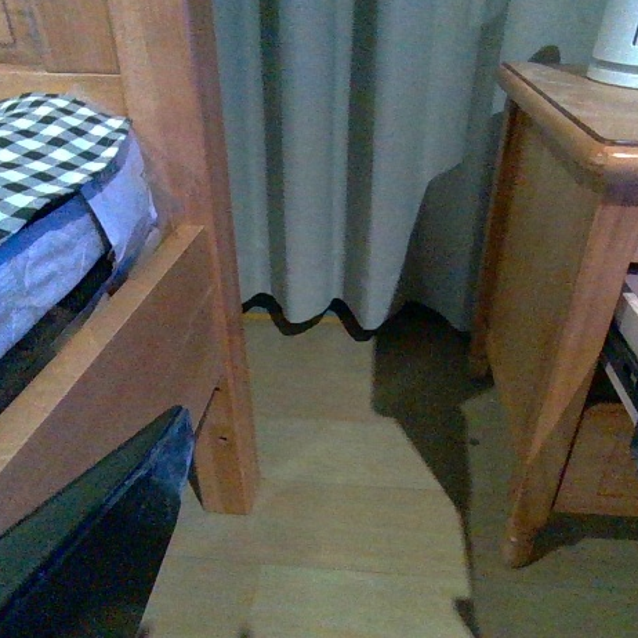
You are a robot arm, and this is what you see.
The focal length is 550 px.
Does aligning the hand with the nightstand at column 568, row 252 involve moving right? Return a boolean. true
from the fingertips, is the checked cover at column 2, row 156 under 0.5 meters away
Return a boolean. true
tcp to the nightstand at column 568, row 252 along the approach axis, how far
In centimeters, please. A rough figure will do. 34
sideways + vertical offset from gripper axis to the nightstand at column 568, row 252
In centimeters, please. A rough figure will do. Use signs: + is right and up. [16, -11]
